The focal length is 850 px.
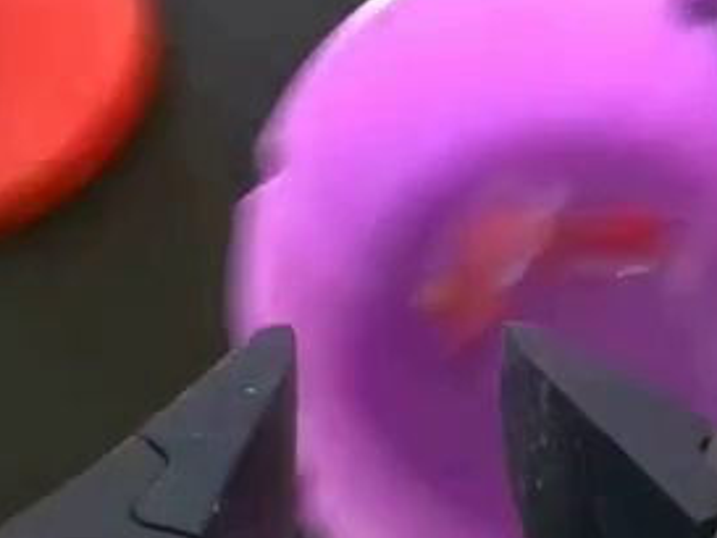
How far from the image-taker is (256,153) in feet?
1.102

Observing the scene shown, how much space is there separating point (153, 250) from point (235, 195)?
0.039 m

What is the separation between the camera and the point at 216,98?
340mm

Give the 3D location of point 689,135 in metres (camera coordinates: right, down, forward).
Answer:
(0.108, -0.044, 0.279)

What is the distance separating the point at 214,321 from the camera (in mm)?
329

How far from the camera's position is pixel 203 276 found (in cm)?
33.1

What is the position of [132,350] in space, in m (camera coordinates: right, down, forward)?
(-0.088, 0.031, 0.329)

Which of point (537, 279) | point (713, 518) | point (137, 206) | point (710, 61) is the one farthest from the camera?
point (137, 206)

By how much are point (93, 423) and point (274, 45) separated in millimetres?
165

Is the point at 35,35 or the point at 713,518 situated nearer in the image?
the point at 713,518

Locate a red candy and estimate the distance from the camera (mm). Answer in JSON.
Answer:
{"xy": [523, 240], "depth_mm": 309}

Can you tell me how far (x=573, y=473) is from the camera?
83 millimetres

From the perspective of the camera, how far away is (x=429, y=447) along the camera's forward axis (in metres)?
0.302

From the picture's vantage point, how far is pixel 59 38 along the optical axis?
0.317 metres

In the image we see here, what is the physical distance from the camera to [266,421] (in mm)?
78

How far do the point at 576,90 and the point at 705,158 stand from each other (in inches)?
1.93

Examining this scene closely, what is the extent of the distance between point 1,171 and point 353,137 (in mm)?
154

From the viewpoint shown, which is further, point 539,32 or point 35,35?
point 35,35
